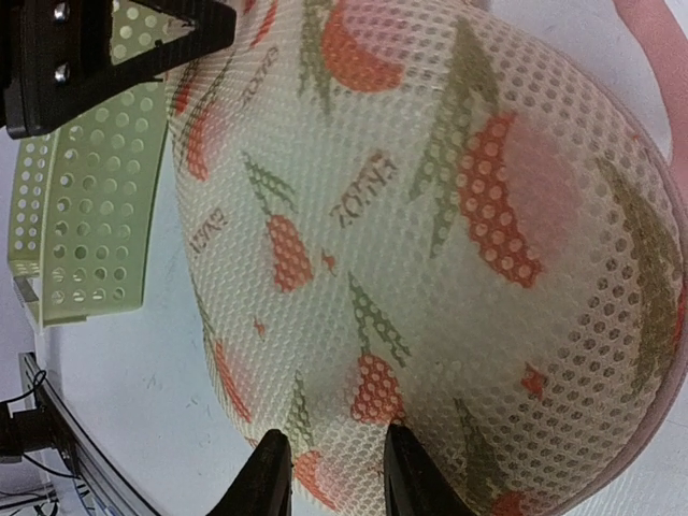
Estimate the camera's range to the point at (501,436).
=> Approximately 7 centimetres.
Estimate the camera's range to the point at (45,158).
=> Approximately 29 centimetres.
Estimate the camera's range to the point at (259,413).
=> Approximately 11 centimetres.
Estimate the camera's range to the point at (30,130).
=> Approximately 9 centimetres.
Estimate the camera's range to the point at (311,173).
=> Approximately 9 centimetres.
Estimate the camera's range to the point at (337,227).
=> Approximately 9 centimetres.
